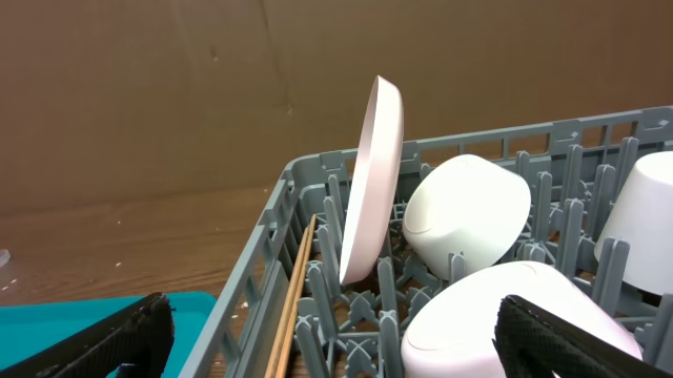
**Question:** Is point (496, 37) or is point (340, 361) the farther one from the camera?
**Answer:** point (496, 37)

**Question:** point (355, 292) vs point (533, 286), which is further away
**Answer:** point (355, 292)

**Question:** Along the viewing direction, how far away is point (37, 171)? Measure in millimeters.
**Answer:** 699 mm

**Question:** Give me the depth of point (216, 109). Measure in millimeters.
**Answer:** 610 mm

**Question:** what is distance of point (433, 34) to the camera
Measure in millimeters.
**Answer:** 531 mm

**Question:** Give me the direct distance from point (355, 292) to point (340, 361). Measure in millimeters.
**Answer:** 62 mm

